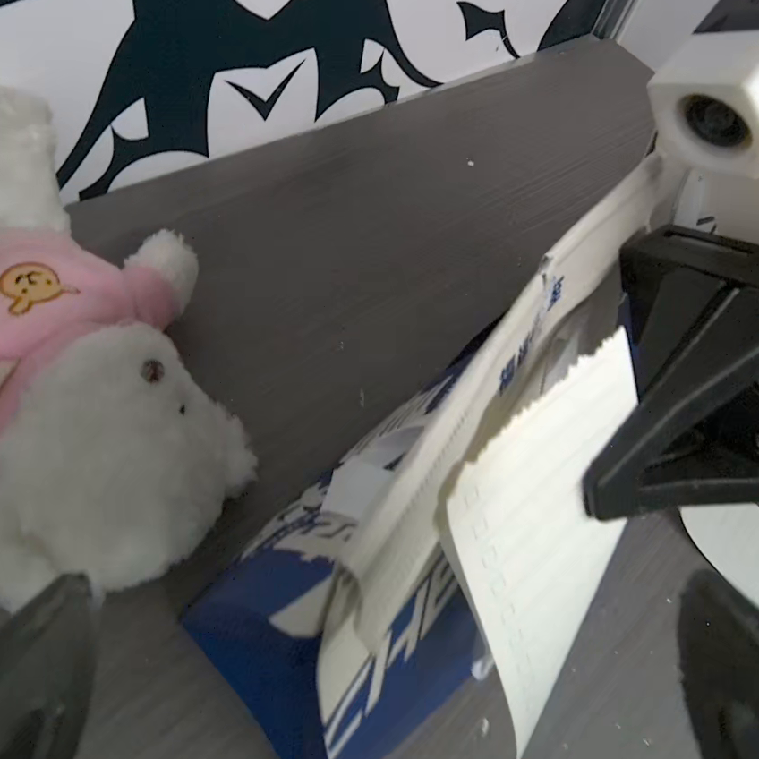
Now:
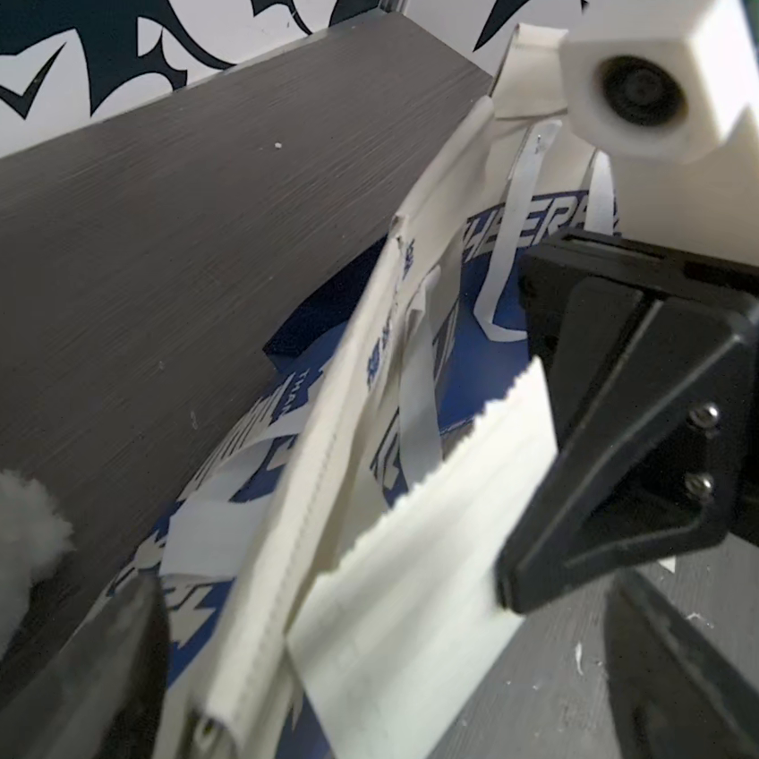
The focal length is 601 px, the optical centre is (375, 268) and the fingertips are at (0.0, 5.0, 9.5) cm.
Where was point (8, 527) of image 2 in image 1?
[216, 447]
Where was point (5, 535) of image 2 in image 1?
[214, 453]
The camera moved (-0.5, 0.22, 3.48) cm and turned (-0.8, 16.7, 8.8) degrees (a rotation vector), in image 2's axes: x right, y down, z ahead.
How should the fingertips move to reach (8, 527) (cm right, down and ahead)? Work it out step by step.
Match in image 1: (216, 447)
Lens distortion: small
Corrected for the turn = (216, 447) rotated by (0.8, -16.7, -8.8) degrees = (43, 499)
Shift in x = 43 - 8 = 35 px
Pixels from centre = 43 - 375 = -332 px
Depth = (focal length * move right - pixels from centre * move ahead) / shift = (601 * (-0.5) - (-332) * 3.48) / 35 = (-300.5 - (-1155.36)) / 35 = 854.86 / 35 = 24.4 cm
Right of the camera ~ -15.0 cm
Down from the camera ~ 9.9 cm
From the fingertips = (right, down, depth) - fingertips = (-15.0, 9.9, 24.4) - (0.0, 5.0, 9.5) = (-15.0, 4.9, 14.9) cm
If I closed now, would that point be between the fingertips? no
